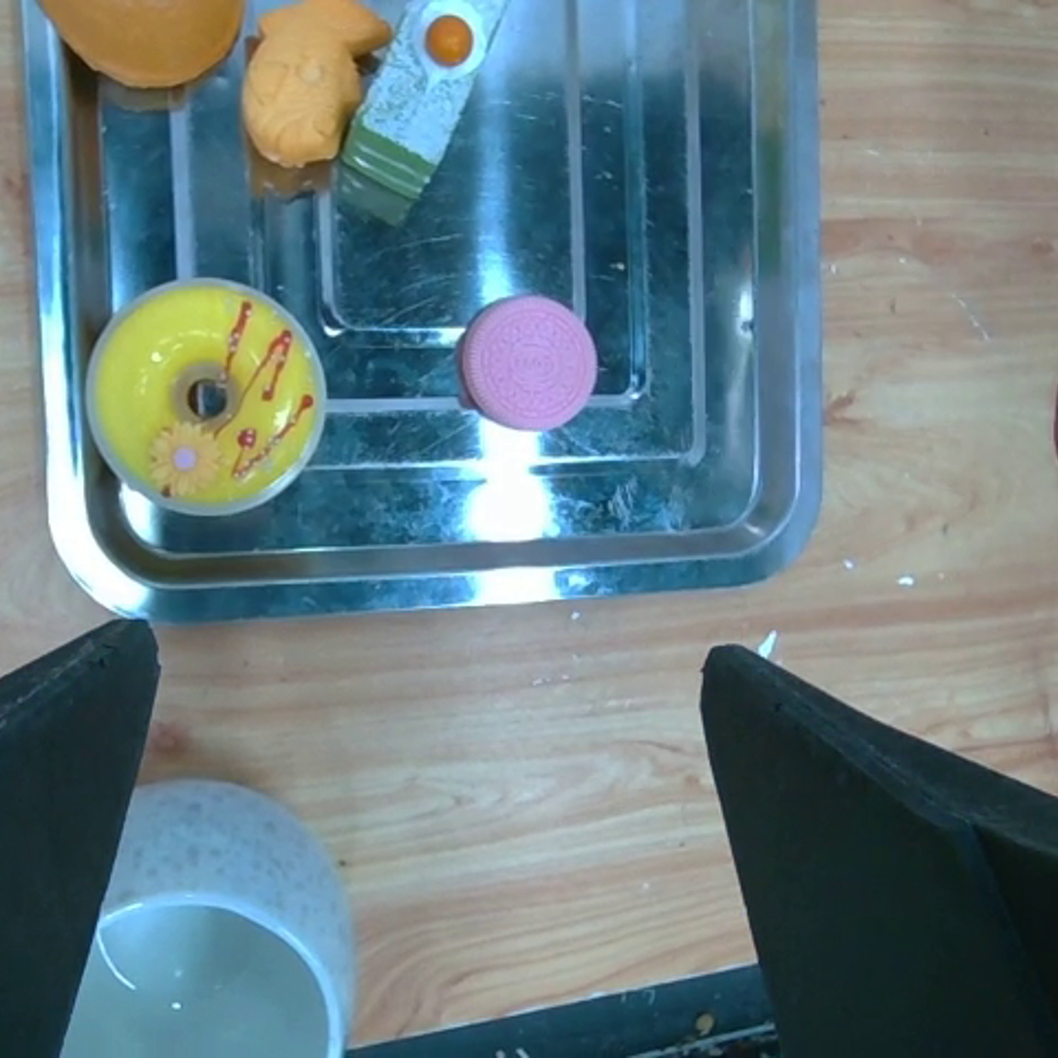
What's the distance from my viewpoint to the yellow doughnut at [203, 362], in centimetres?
27.2 centimetres
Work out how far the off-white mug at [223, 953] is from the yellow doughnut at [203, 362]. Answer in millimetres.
182 millimetres
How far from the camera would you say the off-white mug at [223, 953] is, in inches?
11.7 inches
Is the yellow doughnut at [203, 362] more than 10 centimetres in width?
no
